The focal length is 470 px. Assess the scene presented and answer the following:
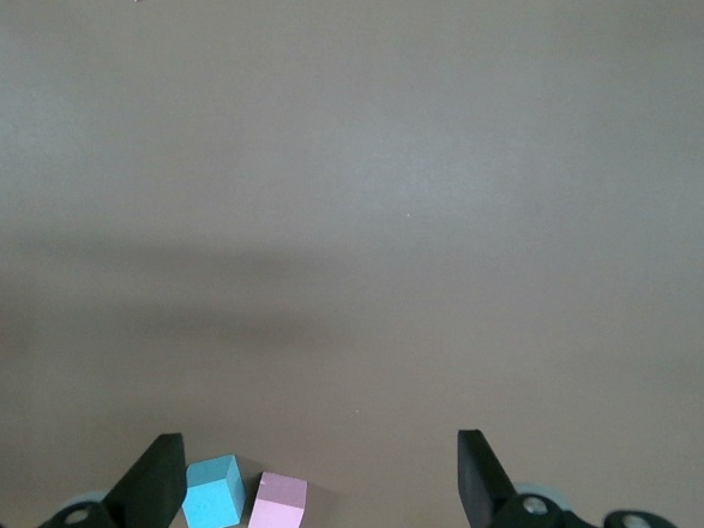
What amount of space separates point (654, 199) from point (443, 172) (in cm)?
27.0

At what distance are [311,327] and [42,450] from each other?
0.38m

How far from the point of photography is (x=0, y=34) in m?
0.52

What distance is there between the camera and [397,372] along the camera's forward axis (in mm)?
588

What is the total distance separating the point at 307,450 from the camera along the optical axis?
1.959 feet

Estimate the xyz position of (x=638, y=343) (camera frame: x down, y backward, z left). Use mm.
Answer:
(104, -597, -373)

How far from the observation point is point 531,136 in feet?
1.83

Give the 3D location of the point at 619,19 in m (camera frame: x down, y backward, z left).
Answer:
(-0.288, -0.545, -0.316)

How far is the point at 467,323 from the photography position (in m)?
0.58

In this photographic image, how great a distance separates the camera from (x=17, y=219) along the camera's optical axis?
545 millimetres

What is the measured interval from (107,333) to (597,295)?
0.61m

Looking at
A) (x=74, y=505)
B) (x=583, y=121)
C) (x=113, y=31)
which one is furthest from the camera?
(x=583, y=121)

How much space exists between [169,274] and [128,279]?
0.05 meters

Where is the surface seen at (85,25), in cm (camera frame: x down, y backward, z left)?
(-26.9, -52.2, 30.0)

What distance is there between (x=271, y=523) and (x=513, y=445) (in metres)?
0.32

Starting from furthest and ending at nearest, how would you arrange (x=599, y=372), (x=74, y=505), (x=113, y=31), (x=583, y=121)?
(x=599, y=372) → (x=583, y=121) → (x=113, y=31) → (x=74, y=505)

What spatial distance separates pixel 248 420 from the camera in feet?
1.93

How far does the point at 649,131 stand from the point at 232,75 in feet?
1.66

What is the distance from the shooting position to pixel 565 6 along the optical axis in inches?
21.28

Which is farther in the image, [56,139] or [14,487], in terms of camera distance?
[14,487]

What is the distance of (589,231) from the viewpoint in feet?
1.89

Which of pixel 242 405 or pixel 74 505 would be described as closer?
pixel 74 505
